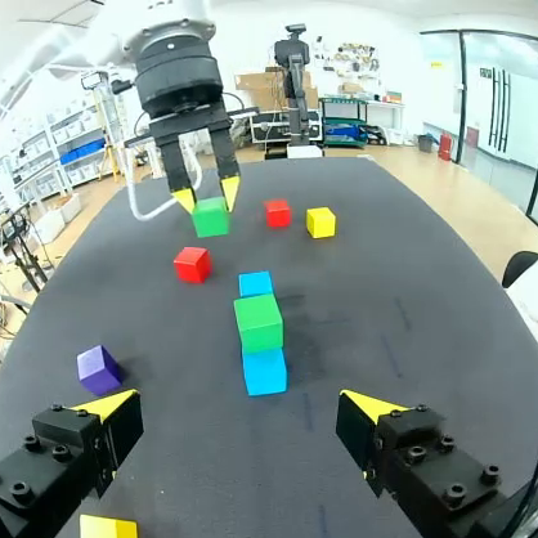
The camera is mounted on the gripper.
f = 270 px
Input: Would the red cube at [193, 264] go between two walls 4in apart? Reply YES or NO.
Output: YES
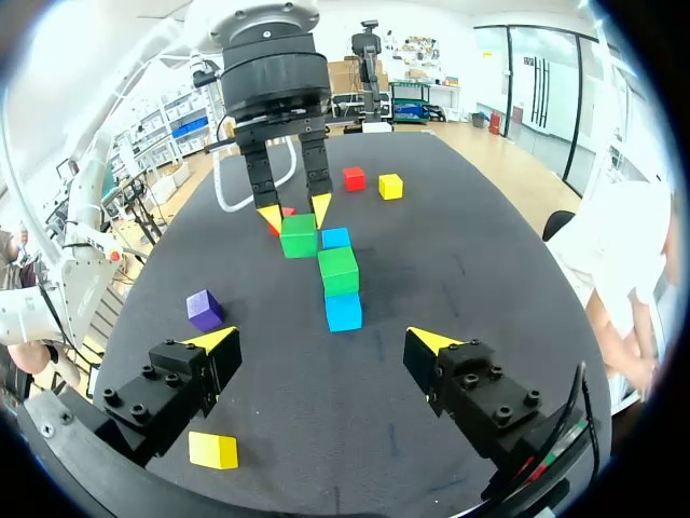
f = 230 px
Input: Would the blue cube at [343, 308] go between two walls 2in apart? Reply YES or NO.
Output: YES
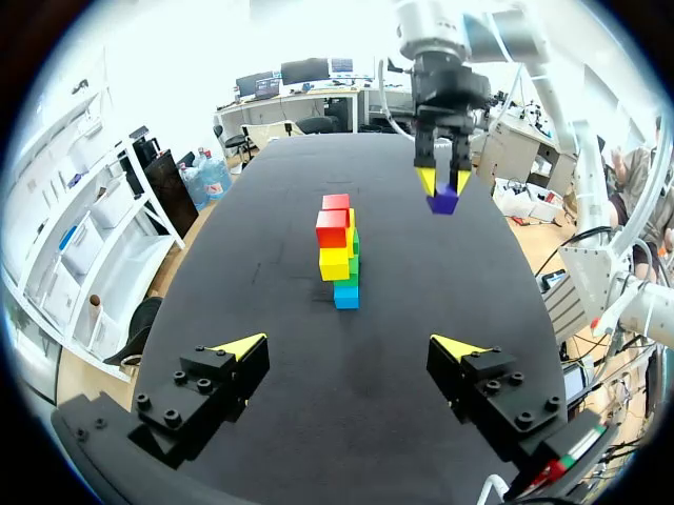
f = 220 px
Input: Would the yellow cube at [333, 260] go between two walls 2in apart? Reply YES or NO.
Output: YES
